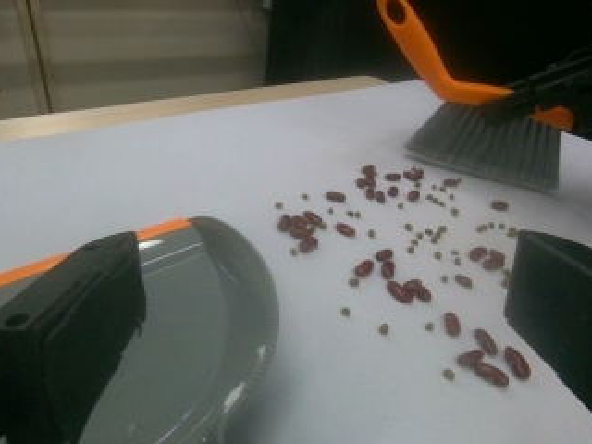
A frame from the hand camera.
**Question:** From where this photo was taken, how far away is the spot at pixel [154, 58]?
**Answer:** ~1.457 meters

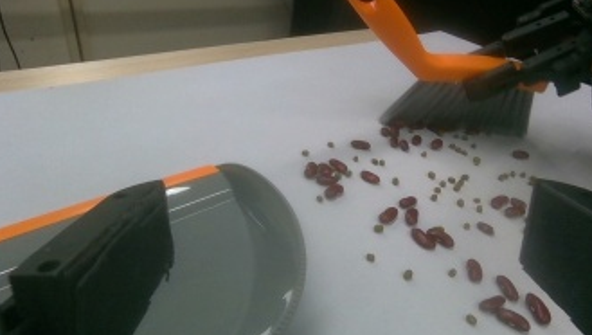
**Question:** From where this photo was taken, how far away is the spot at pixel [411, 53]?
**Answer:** ~0.300 meters

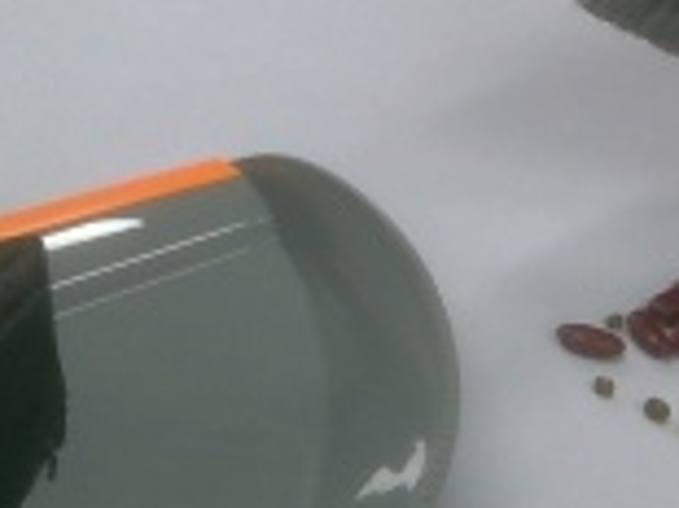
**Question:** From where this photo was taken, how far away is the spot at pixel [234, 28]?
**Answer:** ~0.344 meters

